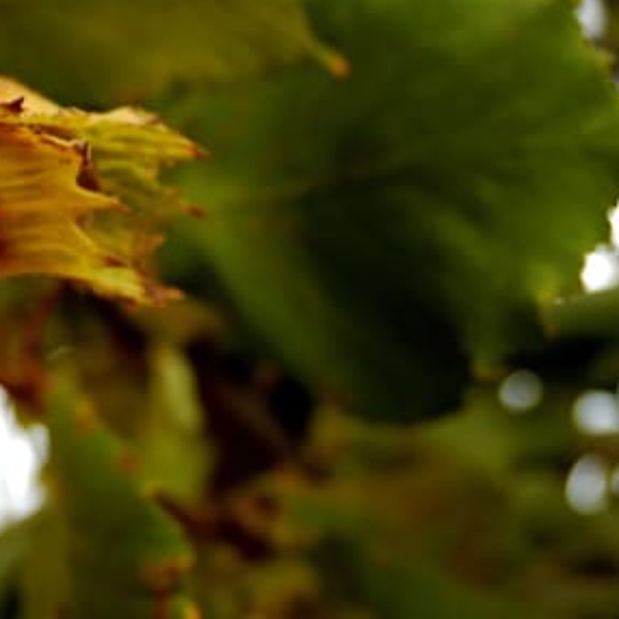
lens-to-green leaf underside at (412, 185) distance = 23.5 cm
estimated depth of pixel (498, 291) = 22.8 cm
pixel (241, 178) range from camera = 25.0 cm
pixel (236, 299) z-depth = 25.7 cm
depth to pixel (304, 187) = 24.7 cm
Distance (pixel (498, 291), the green leaf underside at (412, 185)) = 1.7 cm
direct distance pixel (236, 299)–pixel (241, 178) = 1.8 cm
